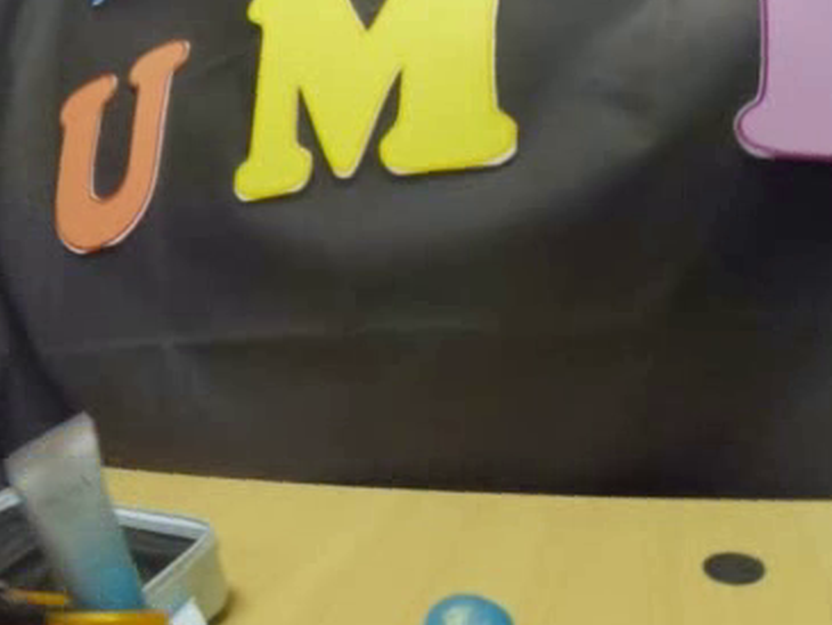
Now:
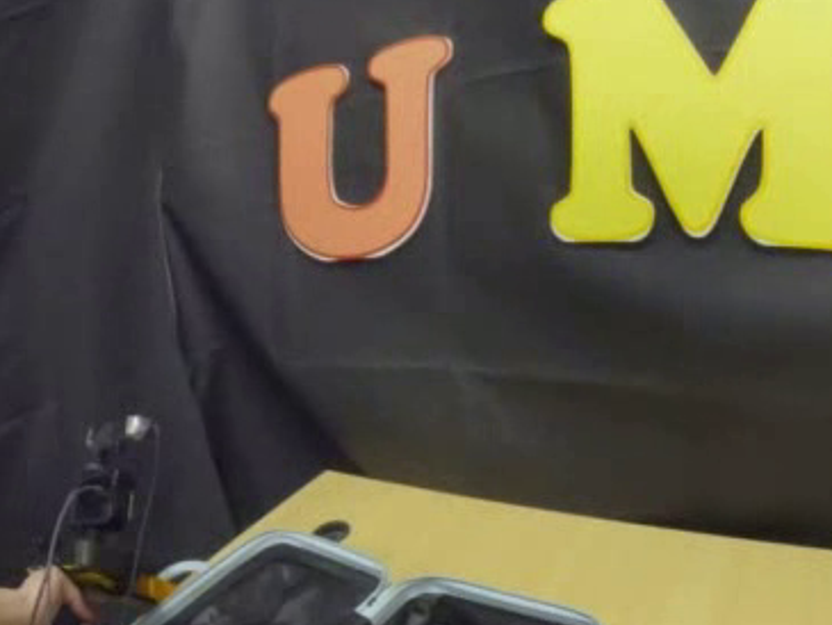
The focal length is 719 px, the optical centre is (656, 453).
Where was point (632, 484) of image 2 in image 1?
[317, 438]
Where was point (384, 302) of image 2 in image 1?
[116, 285]
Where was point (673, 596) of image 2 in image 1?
[325, 548]
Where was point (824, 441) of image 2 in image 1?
[485, 371]
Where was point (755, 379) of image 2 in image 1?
[410, 312]
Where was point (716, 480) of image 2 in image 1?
[391, 425]
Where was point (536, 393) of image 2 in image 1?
[228, 353]
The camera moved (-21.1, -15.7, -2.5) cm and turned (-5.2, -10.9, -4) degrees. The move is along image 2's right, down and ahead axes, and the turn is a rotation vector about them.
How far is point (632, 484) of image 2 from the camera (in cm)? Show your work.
Same point in image 1: (317, 438)
Lens distortion: too large to triangulate
Depth ≈ 85.7 cm
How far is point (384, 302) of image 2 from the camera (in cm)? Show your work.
Same point in image 1: (116, 285)
Lens distortion: too large to triangulate
Depth ≈ 85.9 cm
